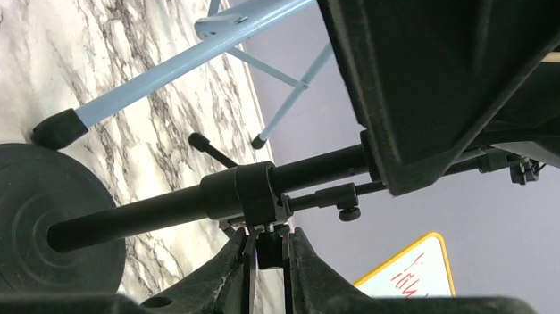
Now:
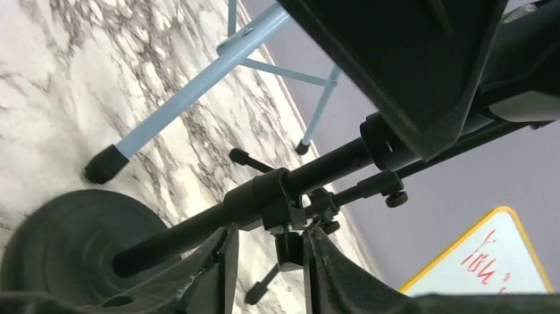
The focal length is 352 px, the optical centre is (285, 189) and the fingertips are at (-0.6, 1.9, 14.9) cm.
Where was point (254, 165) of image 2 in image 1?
[211, 153]
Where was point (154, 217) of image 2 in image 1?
[103, 191]
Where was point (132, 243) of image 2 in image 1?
[74, 215]
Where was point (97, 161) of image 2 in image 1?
[50, 124]
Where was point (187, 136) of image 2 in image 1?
[148, 110]
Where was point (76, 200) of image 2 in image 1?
[15, 153]
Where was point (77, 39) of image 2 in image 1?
out of view
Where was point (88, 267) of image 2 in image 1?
[19, 235]
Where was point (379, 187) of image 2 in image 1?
[335, 199]
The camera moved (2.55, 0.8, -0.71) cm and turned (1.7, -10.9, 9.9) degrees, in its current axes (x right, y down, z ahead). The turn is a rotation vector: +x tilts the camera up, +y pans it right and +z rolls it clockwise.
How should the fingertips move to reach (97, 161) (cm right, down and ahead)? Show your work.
In image 1: (50, 124)
Lens distortion: small
With the camera's turn undone = (50, 124) rotated by (-1.7, 10.9, -9.9) degrees = (131, 172)
Parallax in x = 131 - 97 = 34 px
Pixels from centre = 131 - 285 = -154 px
Depth = (focal length · move right - pixels from centre · move ahead) / parallax = (352 · 2.55 - (-154) · (-0.71)) / 34 = (897.6 - 109.34) / 34 = 788.26 / 34 = 23.2 cm
Right of the camera = (x - centre x) · depth / focal length = (97 - 285) · 23.2 / 352 = -12.4 cm
Down from the camera = (y - centre y) · depth / focal length = (161 - 189) · 23.2 / 352 = -1.8 cm
Offset = (right, down, depth) - fingertips = (-12.4, -1.8, 23.2) - (-0.6, 1.9, 14.9) = (-11.8, -3.7, 8.3) cm
Between the fingers? no
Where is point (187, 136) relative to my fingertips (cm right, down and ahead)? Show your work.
In image 1: (148, 110)
Lens distortion: small
With the camera's turn undone = (148, 110) rotated by (-1.7, 10.9, -9.9) degrees = (211, 143)
Parallax in x = 211 - 187 = 24 px
Pixels from centre = 211 - 285 = -74 px
Depth = (focal length · move right - pixels from centre · move ahead) / parallax = (352 · 2.55 - (-74) · (-0.71)) / 24 = (897.6 - 52.54) / 24 = 845.06 / 24 = 35.2 cm
Right of the camera = (x - centre x) · depth / focal length = (187 - 285) · 35.2 / 352 = -9.8 cm
Down from the camera = (y - centre y) · depth / focal length = (136 - 189) · 35.2 / 352 = -5.3 cm
Offset = (right, down, depth) - fingertips = (-9.8, -5.3, 35.2) - (-0.6, 1.9, 14.9) = (-9.2, -7.2, 20.3) cm
Between the fingers? no
